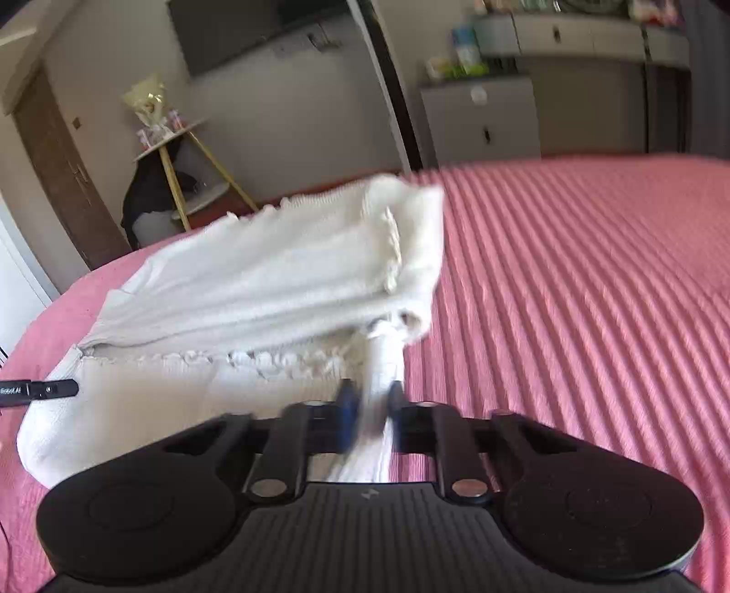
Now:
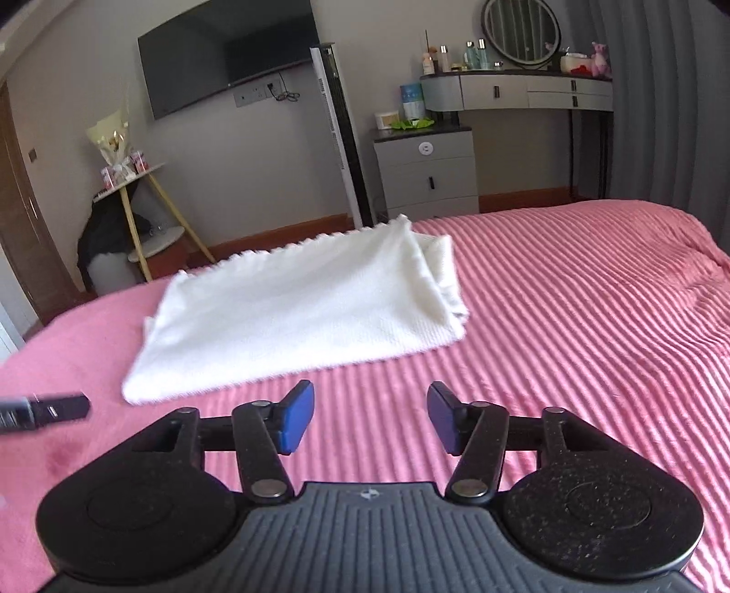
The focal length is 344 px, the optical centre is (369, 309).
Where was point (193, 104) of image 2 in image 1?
[231, 59]
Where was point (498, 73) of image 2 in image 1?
[557, 15]
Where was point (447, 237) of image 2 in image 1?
[438, 194]
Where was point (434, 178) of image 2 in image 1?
[490, 130]
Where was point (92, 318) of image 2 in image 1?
[89, 287]
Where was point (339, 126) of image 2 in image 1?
[383, 75]
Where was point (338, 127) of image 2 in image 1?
[382, 76]
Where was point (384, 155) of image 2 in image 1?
[433, 105]
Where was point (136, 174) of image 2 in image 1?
[173, 133]
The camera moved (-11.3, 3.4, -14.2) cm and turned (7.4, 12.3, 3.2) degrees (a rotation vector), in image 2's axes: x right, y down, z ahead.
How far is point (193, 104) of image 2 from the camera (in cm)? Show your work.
Same point in image 1: (231, 59)
Lens distortion: too large to triangulate
Depth ≈ 142.0 cm
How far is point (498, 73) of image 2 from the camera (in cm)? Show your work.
Same point in image 1: (557, 15)
Lens distortion: too large to triangulate
Depth ≈ 104.3 cm
